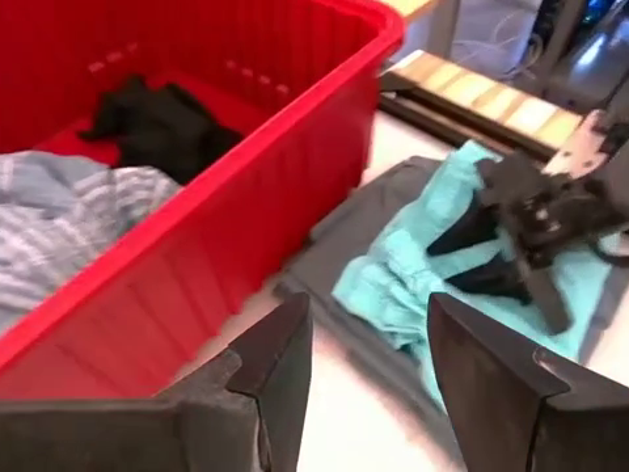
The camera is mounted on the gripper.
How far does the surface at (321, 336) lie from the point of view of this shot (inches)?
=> Roughly 17.4 inches.
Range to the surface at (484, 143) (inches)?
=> That's 24.1 inches.
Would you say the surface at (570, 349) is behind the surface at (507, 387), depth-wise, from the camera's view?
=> yes
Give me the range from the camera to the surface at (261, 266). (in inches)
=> It's about 17.1 inches away.
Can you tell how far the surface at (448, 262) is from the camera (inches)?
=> It's roughly 17.0 inches from the lens.
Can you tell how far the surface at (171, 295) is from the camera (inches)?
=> 12.5 inches.
